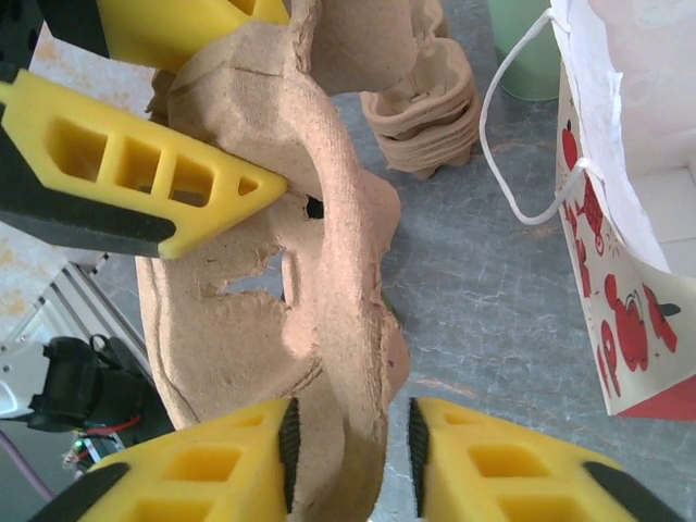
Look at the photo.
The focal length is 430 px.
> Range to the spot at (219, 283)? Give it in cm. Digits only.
14.0
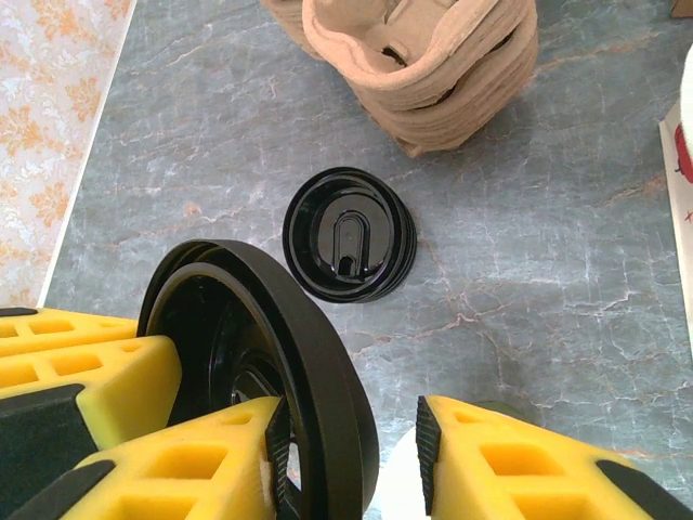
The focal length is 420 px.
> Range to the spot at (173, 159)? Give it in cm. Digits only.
43.0
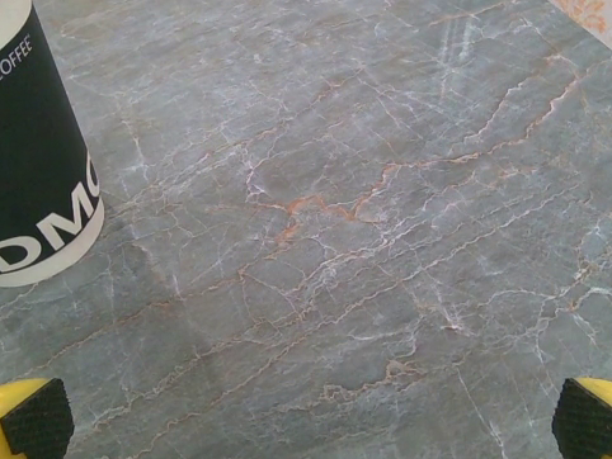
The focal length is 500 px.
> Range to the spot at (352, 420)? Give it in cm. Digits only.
16.1
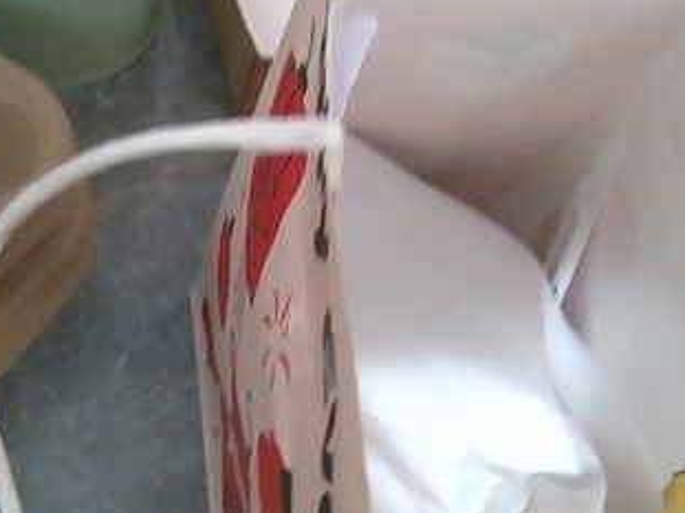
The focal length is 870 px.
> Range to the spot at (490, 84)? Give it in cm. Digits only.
23.0
